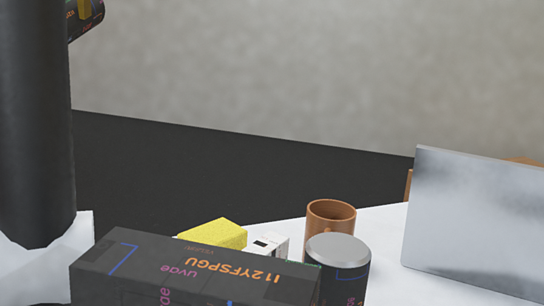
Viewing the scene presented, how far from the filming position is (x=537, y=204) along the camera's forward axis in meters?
0.629

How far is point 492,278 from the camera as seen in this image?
27.96 inches

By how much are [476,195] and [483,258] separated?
4.04 inches

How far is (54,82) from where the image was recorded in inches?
16.52

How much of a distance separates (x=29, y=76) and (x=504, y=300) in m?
0.635

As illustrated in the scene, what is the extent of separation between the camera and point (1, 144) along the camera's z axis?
1.377ft

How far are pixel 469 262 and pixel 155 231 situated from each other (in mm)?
1753

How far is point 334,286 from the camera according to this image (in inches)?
21.93

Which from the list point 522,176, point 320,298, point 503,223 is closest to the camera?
point 320,298

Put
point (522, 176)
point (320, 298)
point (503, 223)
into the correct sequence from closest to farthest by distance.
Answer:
point (320, 298), point (522, 176), point (503, 223)

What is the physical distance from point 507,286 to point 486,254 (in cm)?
5.7

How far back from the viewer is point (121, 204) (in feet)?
8.182

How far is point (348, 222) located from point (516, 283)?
0.237 m

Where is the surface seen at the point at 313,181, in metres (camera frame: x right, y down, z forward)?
(0.235, 0.160, 2.958)

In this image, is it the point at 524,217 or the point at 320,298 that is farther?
the point at 524,217

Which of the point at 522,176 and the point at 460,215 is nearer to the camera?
the point at 522,176

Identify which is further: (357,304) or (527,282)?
(527,282)

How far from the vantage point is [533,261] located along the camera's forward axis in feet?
2.200

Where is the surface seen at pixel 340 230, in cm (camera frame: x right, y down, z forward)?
(9.2, 10.5, 70.6)

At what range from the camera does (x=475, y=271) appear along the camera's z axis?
0.715 meters

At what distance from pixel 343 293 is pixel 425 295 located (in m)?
0.192

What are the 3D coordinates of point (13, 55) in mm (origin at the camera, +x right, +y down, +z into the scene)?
(-196, -74, 397)

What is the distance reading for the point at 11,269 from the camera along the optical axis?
43.9 centimetres
